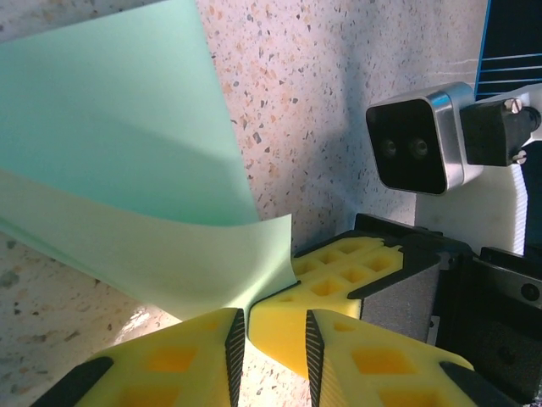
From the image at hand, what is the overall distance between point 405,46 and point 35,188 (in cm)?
24.2

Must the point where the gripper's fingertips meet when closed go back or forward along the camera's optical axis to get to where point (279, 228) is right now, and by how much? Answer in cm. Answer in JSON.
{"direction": "forward", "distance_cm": 4.4}

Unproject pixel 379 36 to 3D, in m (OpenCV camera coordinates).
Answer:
(0.065, -0.099, 0.195)

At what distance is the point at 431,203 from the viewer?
0.534 ft

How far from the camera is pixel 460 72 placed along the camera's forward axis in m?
0.389

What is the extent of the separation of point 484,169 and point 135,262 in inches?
5.39

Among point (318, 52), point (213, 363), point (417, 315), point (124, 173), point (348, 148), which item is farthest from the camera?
point (348, 148)

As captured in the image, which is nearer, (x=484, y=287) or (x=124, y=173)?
(x=124, y=173)

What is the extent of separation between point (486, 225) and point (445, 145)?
0.043m

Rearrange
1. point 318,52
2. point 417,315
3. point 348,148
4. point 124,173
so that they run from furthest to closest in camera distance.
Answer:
point 348,148
point 318,52
point 417,315
point 124,173

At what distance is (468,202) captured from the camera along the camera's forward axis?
0.145 meters

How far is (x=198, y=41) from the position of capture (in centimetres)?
9.6

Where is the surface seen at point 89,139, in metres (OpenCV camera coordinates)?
(-0.043, -0.015, 0.077)

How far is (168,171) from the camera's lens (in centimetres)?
9.5

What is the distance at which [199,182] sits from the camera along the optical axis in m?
0.105

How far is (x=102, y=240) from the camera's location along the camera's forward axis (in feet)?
0.265

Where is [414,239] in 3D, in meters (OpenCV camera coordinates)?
(0.060, 0.015, 0.138)

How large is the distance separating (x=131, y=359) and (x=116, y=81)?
0.063 metres

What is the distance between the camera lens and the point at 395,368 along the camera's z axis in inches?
2.72

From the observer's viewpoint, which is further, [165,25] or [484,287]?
[484,287]

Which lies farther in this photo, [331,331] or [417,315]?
[417,315]

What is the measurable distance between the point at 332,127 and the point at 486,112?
6.7 centimetres

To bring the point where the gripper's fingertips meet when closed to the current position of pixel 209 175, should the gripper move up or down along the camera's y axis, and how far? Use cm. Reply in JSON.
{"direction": "up", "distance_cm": 4.3}

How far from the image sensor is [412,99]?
0.426ft

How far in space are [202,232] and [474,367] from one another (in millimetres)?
116

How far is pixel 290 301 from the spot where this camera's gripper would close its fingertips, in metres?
0.023

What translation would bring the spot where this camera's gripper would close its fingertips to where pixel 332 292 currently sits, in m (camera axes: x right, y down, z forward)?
(0.021, -0.002, 0.028)
